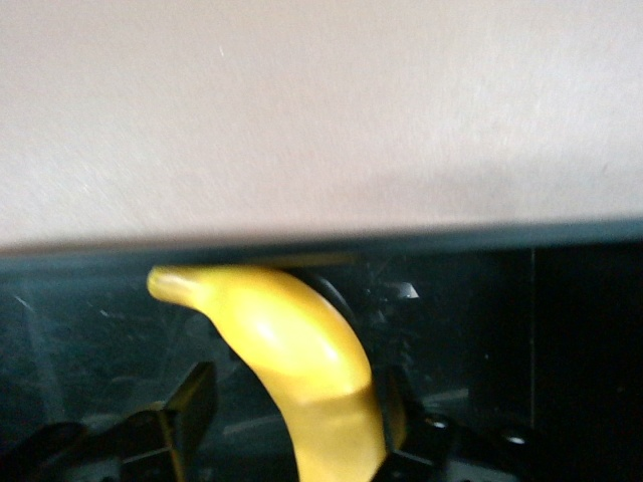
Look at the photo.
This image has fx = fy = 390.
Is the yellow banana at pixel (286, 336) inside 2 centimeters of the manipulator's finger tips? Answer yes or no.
No.
